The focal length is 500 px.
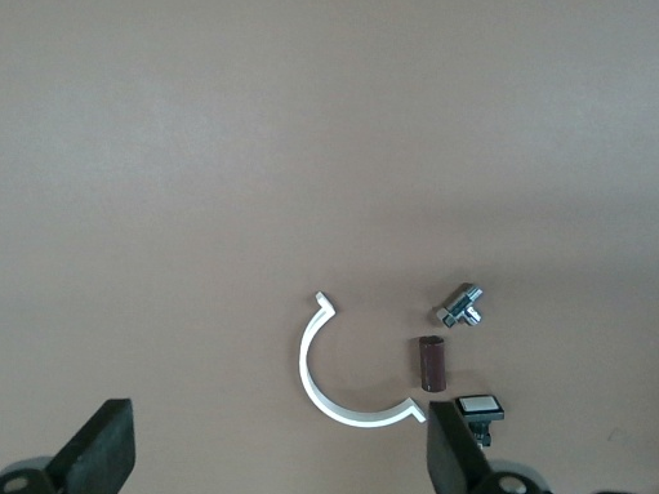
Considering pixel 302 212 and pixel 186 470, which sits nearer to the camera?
pixel 302 212

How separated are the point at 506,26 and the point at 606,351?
1.333 feet

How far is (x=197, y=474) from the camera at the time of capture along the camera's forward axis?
63.2 cm

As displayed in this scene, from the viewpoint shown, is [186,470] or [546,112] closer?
[546,112]

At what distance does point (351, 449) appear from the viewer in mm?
633

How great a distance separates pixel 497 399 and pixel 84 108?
60.0 centimetres

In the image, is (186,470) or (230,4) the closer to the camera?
(230,4)

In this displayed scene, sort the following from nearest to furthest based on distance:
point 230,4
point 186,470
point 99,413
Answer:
1. point 99,413
2. point 230,4
3. point 186,470

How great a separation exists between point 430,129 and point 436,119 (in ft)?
0.04

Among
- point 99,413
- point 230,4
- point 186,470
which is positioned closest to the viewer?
point 99,413

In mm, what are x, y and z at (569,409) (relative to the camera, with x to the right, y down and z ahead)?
(299, 203, 633)

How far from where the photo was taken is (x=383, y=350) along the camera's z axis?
0.61 m

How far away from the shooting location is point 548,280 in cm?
60.7

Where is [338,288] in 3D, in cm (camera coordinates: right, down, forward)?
(1.0, 4.9, 60.1)

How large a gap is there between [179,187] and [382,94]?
25.7 cm

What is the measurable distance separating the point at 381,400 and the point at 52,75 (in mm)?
546

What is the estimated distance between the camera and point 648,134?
0.58m

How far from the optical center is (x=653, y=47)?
568 millimetres

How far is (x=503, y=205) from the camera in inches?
23.29

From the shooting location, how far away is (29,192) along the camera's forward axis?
57.2 cm

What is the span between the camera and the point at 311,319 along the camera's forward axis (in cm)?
60.5

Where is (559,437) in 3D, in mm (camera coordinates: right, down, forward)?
(289, 240, 639)

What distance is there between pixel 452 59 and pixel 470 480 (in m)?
0.53
